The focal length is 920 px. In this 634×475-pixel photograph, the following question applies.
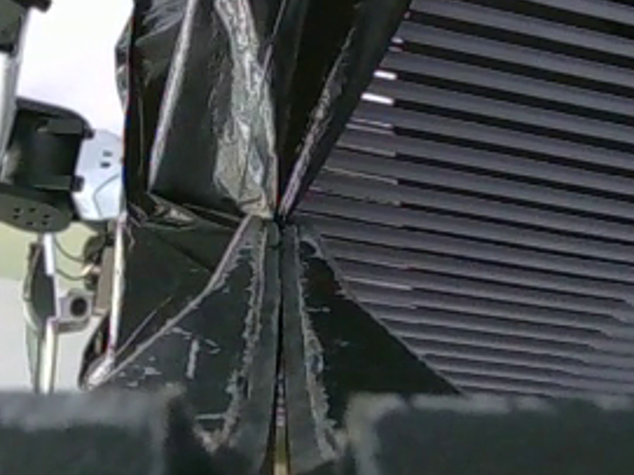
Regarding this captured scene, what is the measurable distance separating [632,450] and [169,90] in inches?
4.75

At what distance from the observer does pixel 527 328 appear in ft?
0.645

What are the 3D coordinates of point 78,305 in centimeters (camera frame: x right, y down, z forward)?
(-27.4, 7.6, 106.3)

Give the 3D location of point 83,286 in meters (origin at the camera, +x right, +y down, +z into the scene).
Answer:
(-0.267, 0.055, 1.055)

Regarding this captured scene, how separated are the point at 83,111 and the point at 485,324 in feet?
2.095

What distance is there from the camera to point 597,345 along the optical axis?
206 mm

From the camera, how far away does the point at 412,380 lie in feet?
0.280

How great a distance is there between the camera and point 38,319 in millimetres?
1036

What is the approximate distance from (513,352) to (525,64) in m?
0.072

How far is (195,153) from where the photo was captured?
5.87 inches

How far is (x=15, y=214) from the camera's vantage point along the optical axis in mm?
739

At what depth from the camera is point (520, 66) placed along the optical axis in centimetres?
15.4

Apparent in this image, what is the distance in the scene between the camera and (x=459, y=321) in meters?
0.189

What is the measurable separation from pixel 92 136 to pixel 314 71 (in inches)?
25.27

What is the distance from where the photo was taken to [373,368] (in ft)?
0.287

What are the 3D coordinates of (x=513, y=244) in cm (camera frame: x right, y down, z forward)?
(3.7, 0.1, 17.7)

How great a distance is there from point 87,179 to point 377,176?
2.010ft
